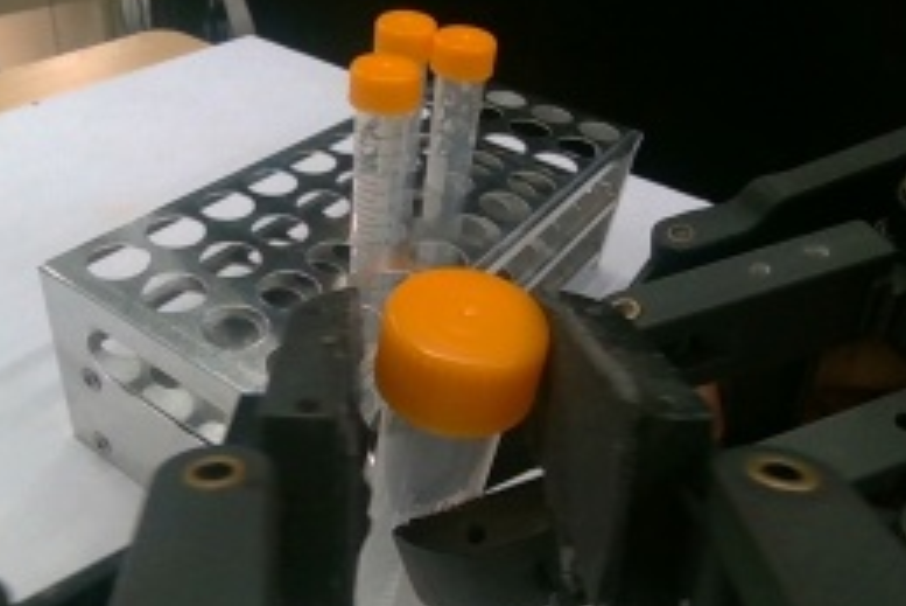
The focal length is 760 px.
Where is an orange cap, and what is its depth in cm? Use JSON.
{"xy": [466, 338], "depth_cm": 9.7}
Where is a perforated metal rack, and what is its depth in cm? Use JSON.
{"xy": [173, 295], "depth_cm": 21.8}
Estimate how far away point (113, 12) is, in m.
1.689
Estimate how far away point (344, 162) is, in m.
0.288
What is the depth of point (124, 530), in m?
0.241
